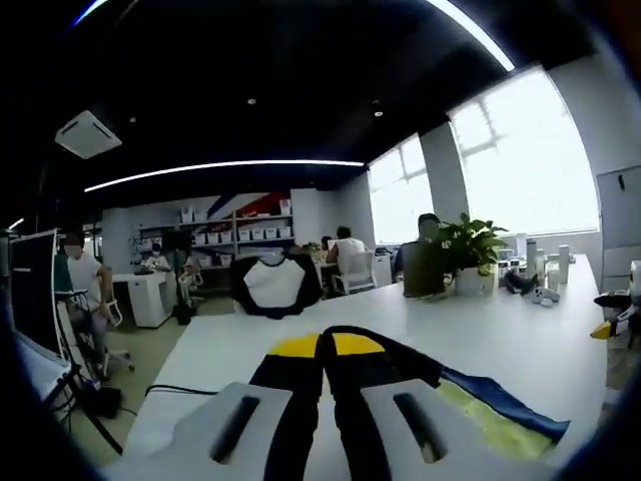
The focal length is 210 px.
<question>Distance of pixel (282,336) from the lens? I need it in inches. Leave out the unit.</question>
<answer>25.4</answer>
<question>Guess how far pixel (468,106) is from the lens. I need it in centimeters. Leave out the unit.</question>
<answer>191.0</answer>
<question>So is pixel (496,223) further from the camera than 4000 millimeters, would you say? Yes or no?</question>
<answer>no</answer>
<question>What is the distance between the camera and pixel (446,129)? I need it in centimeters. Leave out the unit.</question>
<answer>233.2</answer>
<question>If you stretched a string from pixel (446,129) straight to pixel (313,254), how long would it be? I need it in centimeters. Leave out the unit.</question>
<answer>269.7</answer>
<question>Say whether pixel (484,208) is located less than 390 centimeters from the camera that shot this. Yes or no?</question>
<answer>yes</answer>
